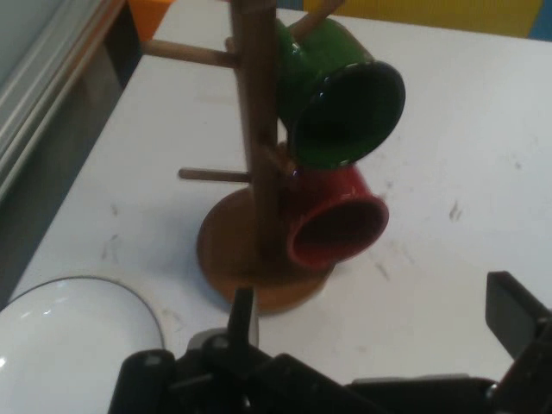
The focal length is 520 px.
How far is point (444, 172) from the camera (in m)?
0.621
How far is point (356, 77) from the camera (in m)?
0.369
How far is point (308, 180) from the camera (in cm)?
46.1
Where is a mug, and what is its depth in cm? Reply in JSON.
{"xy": [340, 97], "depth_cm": 38.8}
